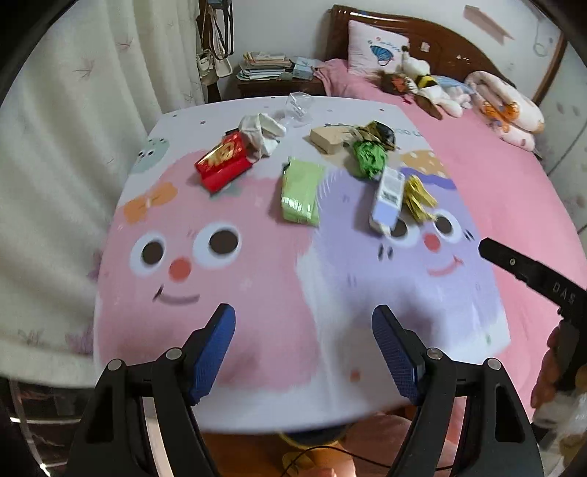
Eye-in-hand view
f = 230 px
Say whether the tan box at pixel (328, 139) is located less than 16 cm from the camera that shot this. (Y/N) N
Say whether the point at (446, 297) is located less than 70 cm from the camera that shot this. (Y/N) Y
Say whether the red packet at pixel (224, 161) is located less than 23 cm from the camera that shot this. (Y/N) N
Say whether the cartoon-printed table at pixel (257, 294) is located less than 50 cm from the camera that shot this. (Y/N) Y
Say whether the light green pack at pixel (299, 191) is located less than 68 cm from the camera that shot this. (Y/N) Y
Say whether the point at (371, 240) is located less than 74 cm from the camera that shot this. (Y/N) Y
